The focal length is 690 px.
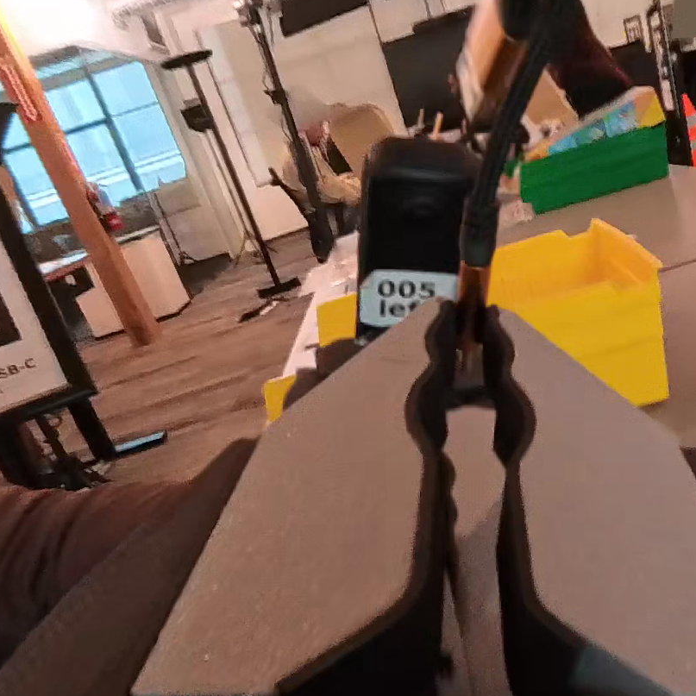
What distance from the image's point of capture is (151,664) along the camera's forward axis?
0.070 metres

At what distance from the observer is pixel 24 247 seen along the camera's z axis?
91.5cm

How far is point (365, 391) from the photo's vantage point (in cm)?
10.6

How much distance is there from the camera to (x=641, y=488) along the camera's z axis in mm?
81

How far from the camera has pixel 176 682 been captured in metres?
0.068
